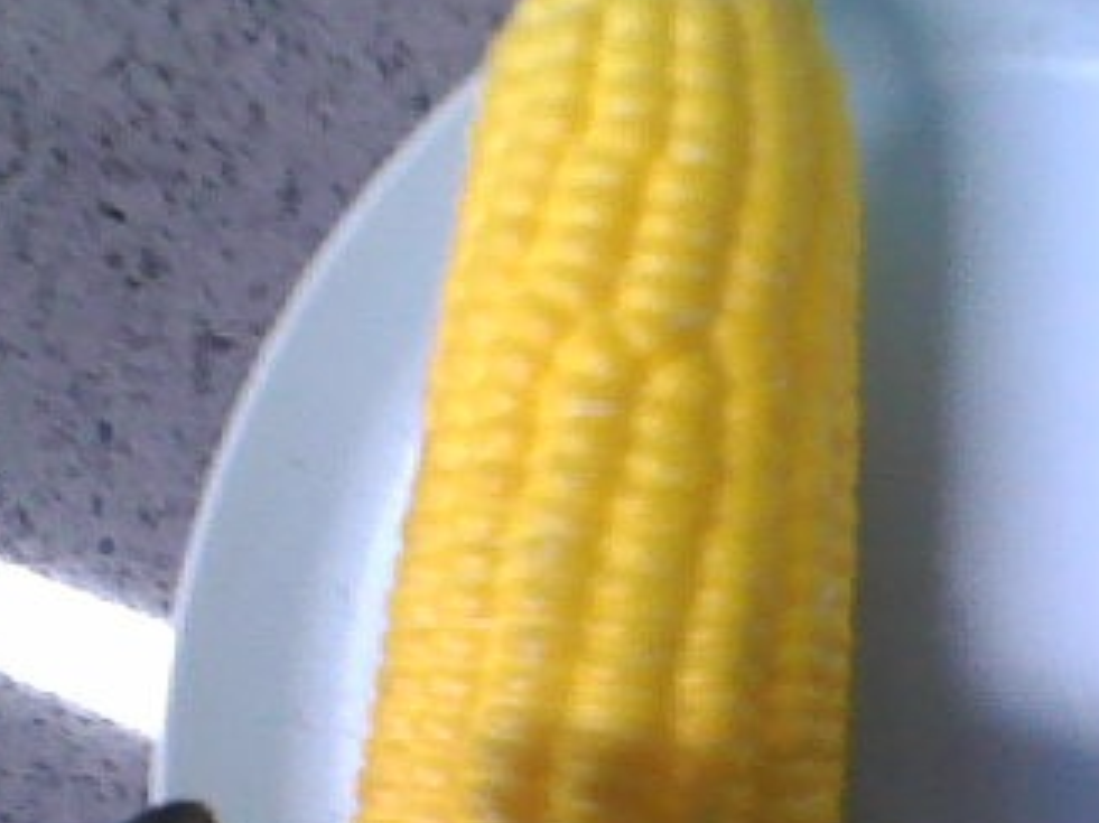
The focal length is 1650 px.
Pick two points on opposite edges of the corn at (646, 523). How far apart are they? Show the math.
Actual size ≈ 4.5 cm
Opposite edges: (414, 499), (852, 545)
Size in the image = √((852 − 414)² + (545 − 499)²) = 440 px
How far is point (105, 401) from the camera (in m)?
0.258
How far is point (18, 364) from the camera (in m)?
0.269
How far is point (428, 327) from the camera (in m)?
0.216
